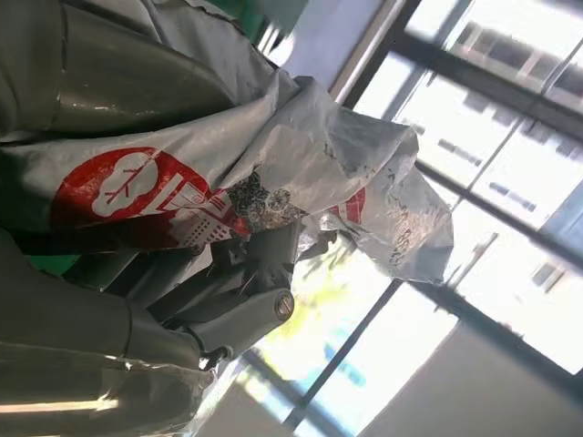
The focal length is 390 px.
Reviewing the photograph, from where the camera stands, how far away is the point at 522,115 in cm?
214.3

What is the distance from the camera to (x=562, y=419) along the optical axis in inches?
73.20

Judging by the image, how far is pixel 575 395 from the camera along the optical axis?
1867 millimetres

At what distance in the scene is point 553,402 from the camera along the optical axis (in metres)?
1.885

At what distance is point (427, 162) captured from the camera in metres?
2.277

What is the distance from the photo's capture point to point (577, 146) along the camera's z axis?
2052 millimetres

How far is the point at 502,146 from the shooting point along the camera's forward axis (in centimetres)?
215.9
